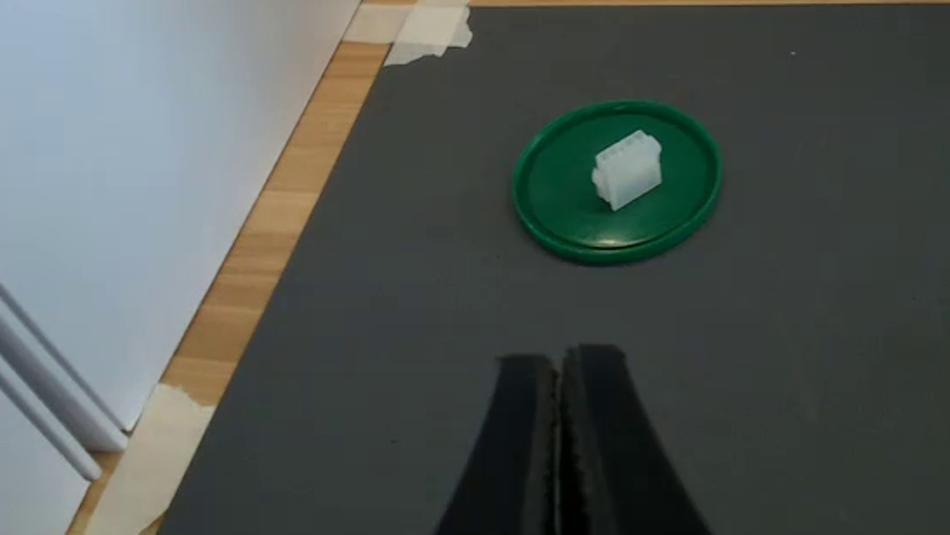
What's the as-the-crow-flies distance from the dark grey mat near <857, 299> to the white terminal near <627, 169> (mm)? 99 millimeters.
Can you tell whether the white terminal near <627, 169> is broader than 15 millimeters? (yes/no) Yes.
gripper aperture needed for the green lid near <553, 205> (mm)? 86 millimeters.
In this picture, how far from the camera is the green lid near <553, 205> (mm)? 437 millimeters.
